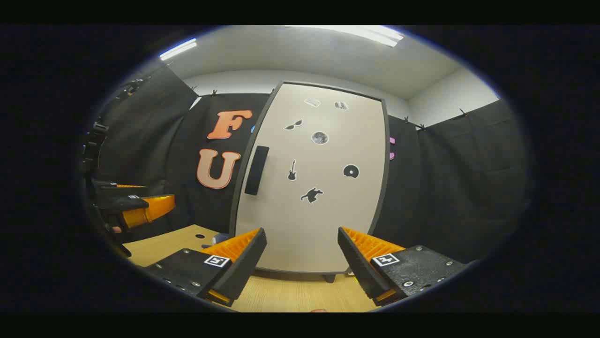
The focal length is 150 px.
Q: Depth check: which is nearer the camera, the spot at pixel 308,189 or the spot at pixel 219,146?
A: spot at pixel 308,189
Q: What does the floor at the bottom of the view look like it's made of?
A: It looks like light-coloured wood or a wood-effect laminate.
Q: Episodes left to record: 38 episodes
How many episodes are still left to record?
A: There are 38 episodes left to record.
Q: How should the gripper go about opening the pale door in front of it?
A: Hook a finger on the dark handle at the door's left side and pull gently and steadily.
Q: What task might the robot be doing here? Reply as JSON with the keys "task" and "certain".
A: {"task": "approaching a cabinet or door, possibly to open it", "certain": false}
